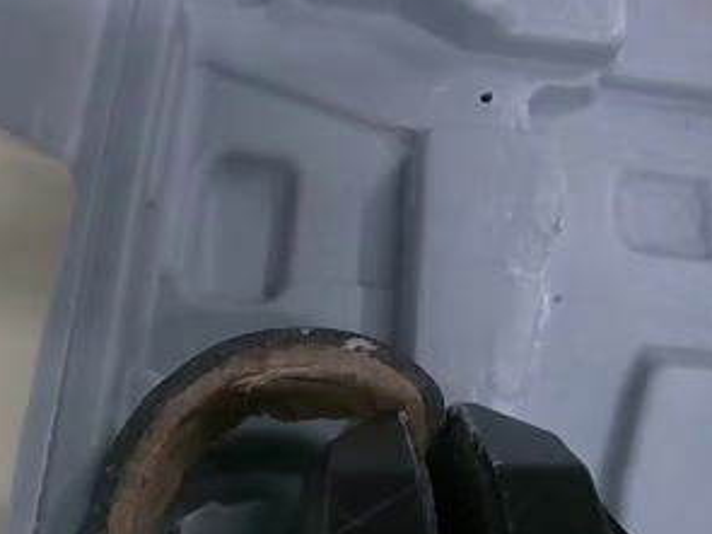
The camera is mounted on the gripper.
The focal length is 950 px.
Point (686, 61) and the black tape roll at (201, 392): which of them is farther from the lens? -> point (686, 61)
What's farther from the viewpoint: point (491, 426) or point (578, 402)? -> point (578, 402)
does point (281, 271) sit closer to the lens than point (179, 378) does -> no
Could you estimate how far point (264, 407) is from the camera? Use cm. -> about 10.5 centimeters
